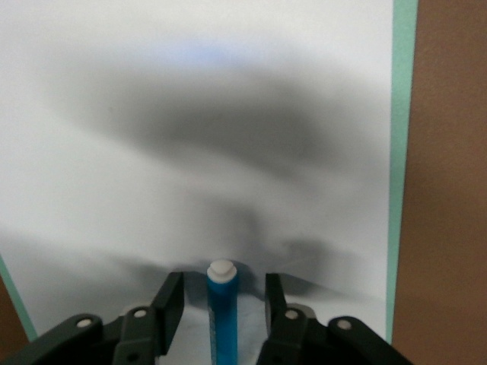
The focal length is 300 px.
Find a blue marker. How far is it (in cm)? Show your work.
Pixel: (221, 319)
Opposite edges: (208, 312), (237, 312)
Span in the image = 237 - 208 = 29 px
Actual span: about 1.5 cm
Distance = focal length * actual span / span in the image = 300 * 1.5 / 29 = 15.5 cm
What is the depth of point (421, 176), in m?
0.138
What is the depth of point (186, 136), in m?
0.136
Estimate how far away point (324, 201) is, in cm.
14.3
